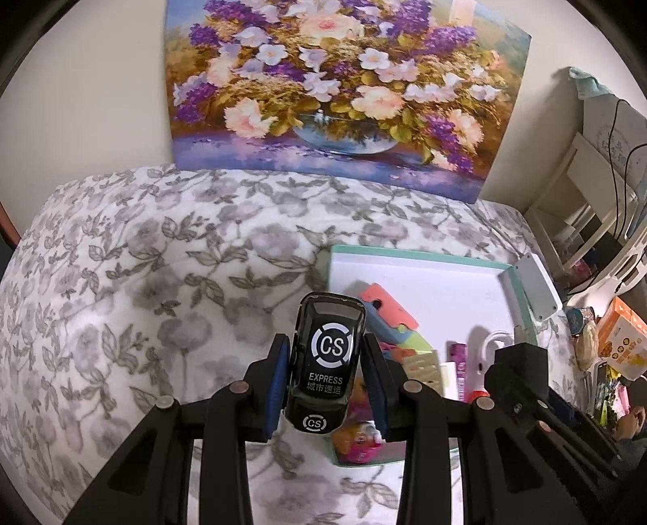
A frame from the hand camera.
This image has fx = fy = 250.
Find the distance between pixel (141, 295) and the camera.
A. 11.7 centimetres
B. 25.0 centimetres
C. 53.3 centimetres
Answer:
B
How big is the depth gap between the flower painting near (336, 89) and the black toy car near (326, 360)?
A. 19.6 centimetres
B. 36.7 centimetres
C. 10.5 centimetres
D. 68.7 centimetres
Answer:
A
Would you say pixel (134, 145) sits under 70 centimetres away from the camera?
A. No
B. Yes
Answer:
B
